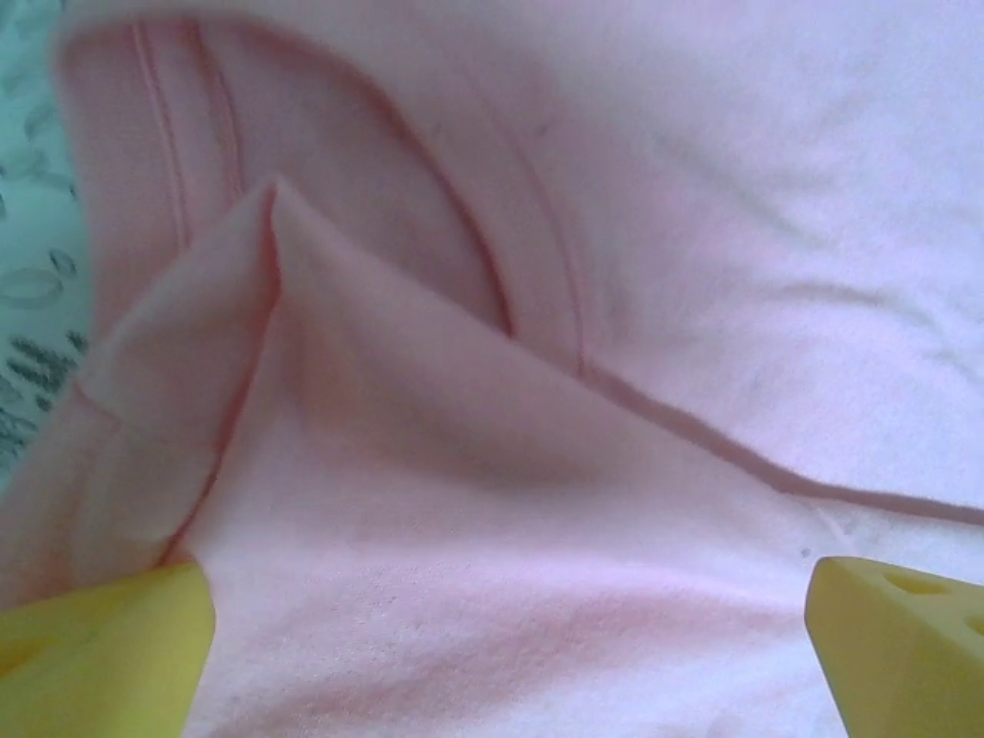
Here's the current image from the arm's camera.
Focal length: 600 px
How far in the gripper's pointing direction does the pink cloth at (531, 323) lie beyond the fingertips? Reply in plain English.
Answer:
To be level with the pink cloth at (531, 323), the gripper must still advance 4.9 centimetres.
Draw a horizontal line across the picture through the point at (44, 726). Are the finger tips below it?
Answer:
No.
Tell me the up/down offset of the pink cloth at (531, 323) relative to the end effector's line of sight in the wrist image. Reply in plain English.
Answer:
In the end effector frame, the vertical misalignment between the approach axis and the pink cloth at (531, 323) is 2.5 centimetres up.
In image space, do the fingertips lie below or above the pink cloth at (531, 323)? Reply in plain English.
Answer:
In the shot, the fingertips are below the pink cloth at (531, 323).
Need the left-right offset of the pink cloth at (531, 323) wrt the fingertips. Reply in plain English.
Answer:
Measured left/right from the fingertips, the pink cloth at (531, 323) sits 0.5 centimetres right.
